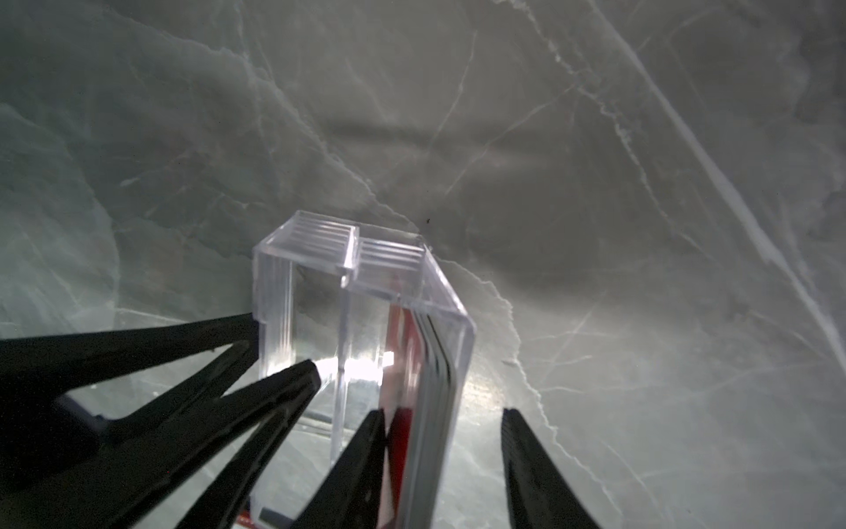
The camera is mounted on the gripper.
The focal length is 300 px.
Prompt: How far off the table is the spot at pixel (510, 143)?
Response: 0.0 centimeters.

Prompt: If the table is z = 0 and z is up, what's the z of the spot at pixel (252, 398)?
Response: 5.0 centimeters.

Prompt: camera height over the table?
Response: 12.3 centimeters.

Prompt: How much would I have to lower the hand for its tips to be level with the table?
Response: 4.4 centimeters.

